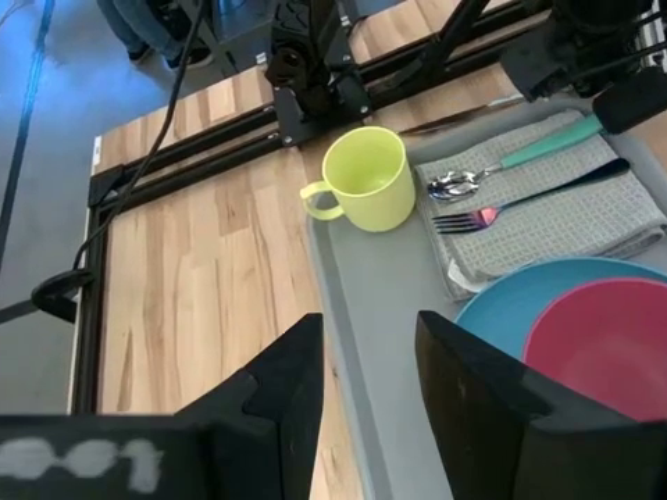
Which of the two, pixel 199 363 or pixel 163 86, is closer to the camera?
pixel 199 363

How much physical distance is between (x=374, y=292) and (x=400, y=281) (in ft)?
0.101

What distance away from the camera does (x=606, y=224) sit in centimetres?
42.7

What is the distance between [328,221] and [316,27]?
0.215 metres

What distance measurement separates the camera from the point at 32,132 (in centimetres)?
271.0

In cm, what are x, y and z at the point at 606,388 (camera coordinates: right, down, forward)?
(21.9, 11.1, 35.6)

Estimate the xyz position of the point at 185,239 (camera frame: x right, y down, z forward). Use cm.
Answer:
(-20.4, -1.4, 61.9)

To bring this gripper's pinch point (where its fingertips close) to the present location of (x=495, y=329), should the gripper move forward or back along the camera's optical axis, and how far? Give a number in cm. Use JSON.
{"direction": "forward", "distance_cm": 30.9}

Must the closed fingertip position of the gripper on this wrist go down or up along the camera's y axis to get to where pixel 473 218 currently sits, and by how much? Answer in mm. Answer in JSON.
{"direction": "up", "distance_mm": 53}

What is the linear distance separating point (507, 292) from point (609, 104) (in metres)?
0.199

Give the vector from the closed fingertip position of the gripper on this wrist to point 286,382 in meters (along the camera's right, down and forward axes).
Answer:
(-0.017, 0.000, -0.040)

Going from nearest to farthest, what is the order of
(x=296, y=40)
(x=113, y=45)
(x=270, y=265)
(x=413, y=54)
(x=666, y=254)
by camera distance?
(x=666, y=254) < (x=296, y=40) < (x=270, y=265) < (x=413, y=54) < (x=113, y=45)

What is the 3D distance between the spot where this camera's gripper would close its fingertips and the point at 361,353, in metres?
0.362

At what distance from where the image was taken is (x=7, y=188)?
2508mm

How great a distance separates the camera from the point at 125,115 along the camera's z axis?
96.63 inches

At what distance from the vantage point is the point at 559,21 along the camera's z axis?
0.405 meters

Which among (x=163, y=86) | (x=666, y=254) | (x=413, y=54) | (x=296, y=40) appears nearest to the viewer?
(x=666, y=254)

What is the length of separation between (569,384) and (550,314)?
6.6 centimetres

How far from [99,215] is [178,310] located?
0.759 ft

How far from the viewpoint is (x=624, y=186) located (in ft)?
1.437

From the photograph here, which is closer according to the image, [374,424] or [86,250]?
[374,424]

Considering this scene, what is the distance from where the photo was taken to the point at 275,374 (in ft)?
0.239

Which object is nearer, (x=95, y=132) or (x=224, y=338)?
(x=224, y=338)

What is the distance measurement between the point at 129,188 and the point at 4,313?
1.845 m

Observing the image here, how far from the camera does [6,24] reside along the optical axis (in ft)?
11.971

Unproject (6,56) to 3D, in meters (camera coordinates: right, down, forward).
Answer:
(-2.469, -1.462, 3.365)

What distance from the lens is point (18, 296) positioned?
2045 mm
